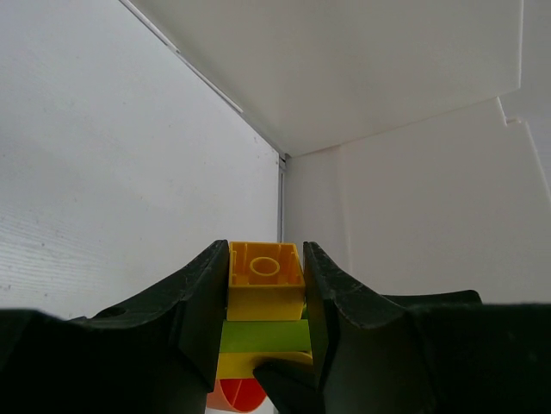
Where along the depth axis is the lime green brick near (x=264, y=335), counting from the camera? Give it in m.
Approx. 0.148 m
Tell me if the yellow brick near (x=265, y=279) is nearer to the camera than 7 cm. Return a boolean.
False
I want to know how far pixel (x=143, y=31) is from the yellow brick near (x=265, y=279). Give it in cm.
Approx. 55.8 cm
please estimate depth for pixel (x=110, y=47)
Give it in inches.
Approx. 18.8 in
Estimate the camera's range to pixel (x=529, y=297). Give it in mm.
Approx. 597 mm
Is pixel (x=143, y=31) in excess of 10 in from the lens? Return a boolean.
True
